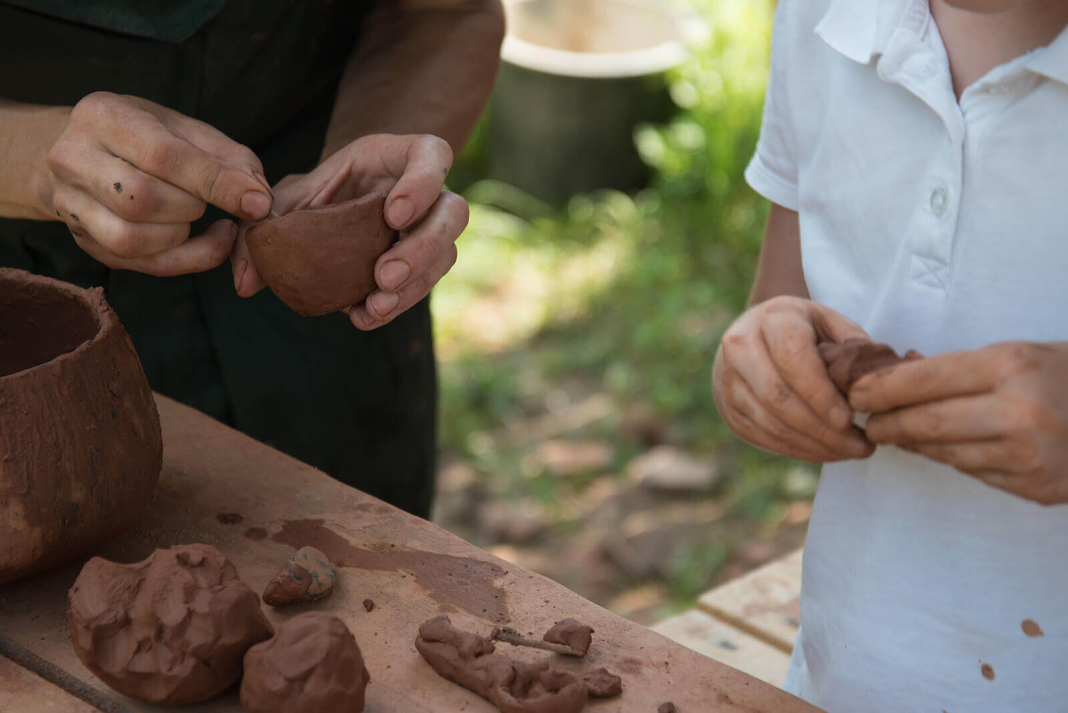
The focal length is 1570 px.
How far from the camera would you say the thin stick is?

Roughly 96.9 cm.

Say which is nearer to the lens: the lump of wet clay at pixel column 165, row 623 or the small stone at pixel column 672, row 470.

The lump of wet clay, it seems.

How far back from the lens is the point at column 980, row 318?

It's about 101.3 cm away.

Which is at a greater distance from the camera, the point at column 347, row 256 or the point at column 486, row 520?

That would be the point at column 486, row 520.

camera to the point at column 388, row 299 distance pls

It's 114.0 cm away.

